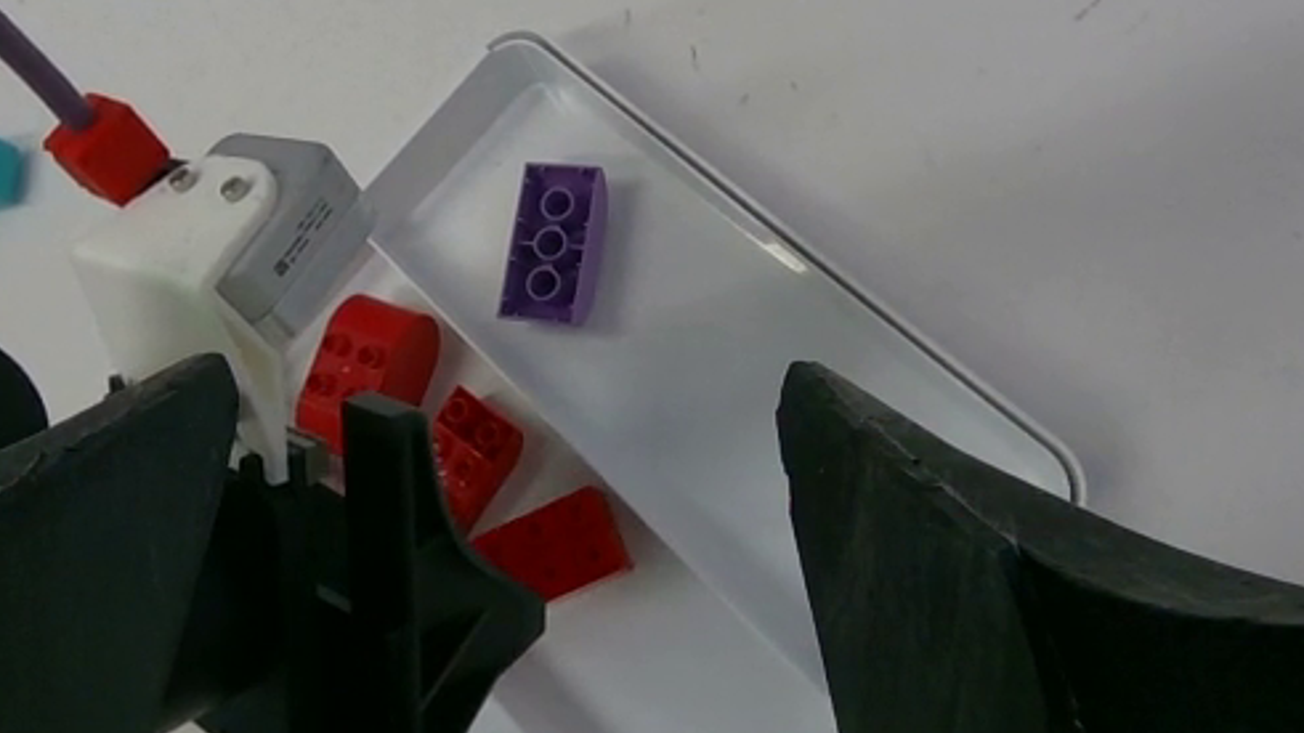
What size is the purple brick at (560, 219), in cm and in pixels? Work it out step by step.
Actual span ≈ 6.1 cm
Edges: (543, 319), (570, 164)
Span in pixels = sqrt((570 - 543)^2 + (319 - 164)^2) = 157 px
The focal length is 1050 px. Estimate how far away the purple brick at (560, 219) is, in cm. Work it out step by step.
Depth = focal length * actual span / span in pixels = 1050 * 6.1 / 157 = 40.8 cm
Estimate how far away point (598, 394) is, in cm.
40.0
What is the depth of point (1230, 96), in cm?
36.3
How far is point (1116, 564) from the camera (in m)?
0.076
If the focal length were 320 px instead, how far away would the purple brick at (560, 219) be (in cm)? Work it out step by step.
Depth = focal length * actual span / span in pixels = 320 * 6.1 / 157 = 12.4 cm
